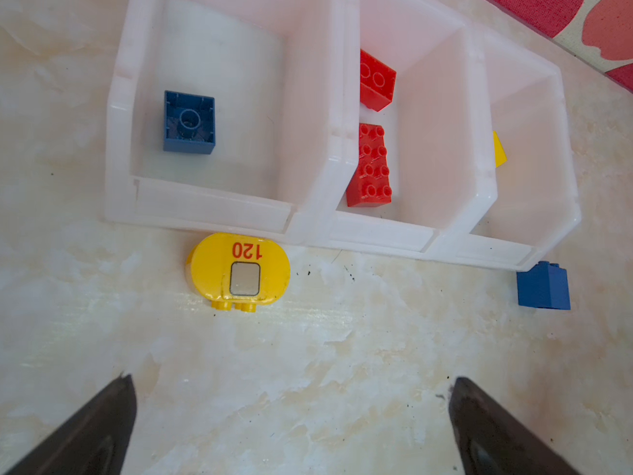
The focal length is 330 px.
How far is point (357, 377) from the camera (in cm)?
25.5
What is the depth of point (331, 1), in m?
0.21
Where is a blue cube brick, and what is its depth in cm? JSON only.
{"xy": [189, 110], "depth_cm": 21.4}
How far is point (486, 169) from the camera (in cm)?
23.8
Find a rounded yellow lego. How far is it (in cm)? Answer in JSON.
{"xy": [238, 268], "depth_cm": 20.0}
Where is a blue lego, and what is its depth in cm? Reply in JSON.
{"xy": [542, 282], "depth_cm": 32.8}
